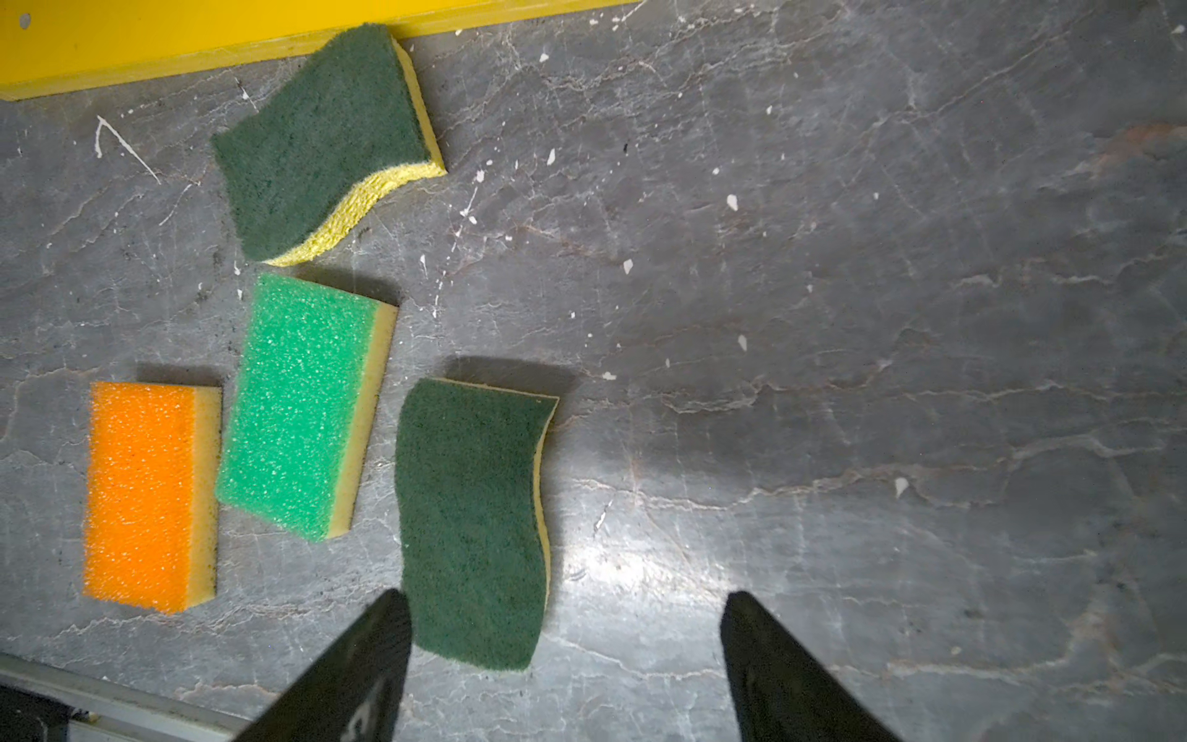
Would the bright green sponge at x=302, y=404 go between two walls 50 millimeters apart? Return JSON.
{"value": false}
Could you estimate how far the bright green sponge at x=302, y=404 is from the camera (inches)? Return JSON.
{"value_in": 8.1}
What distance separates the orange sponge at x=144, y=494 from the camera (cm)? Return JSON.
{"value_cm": 23.1}
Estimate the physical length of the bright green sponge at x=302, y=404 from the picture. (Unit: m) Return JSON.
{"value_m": 0.114}
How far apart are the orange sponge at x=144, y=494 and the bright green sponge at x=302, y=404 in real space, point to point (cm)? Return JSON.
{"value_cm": 11.8}
